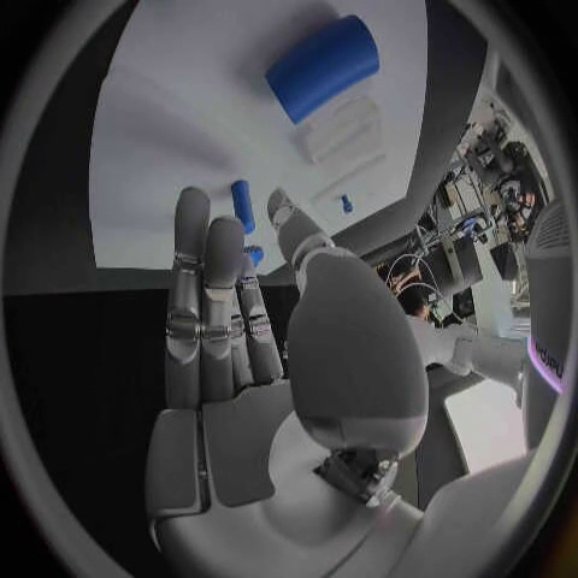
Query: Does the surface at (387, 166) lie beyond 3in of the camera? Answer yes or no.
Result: Yes.
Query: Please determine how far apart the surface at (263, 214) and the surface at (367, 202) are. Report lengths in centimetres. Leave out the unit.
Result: 18.8
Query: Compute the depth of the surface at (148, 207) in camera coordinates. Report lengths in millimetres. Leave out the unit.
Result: 115
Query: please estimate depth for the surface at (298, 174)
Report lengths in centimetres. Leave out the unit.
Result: 16.1
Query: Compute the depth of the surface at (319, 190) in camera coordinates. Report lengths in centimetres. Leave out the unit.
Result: 19.7
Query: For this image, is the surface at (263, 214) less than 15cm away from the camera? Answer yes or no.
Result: No.
